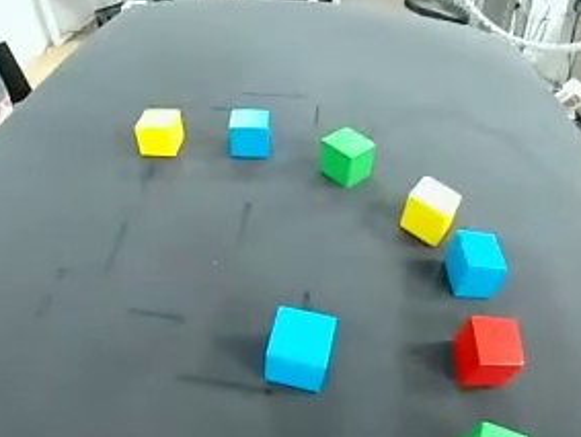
I want to know how far pixel x=7, y=327 is from the camera. Use a full sentence. Pixel x=7, y=327 sits 0.227 meters from the camera.
What's the distance to pixel x=33, y=265 from the camera position? Use a full sentence. The estimated depth of pixel x=33, y=265 from the camera is 0.264 meters.
What is the depth value of pixel x=161, y=294? Use a full sentence. The distance between the camera and pixel x=161, y=294 comes out to 0.253 meters.
How distant is pixel x=524, y=171 from pixel x=33, y=265? Use a full sentence. The distance from pixel x=33, y=265 to pixel x=524, y=171 is 0.433 meters.
Is pixel x=524, y=171 nearer to the camera than pixel x=85, y=66, or the other way round? Use a full sentence. When pixel x=85, y=66 and pixel x=524, y=171 are compared by distance to the camera, the closer is pixel x=524, y=171.
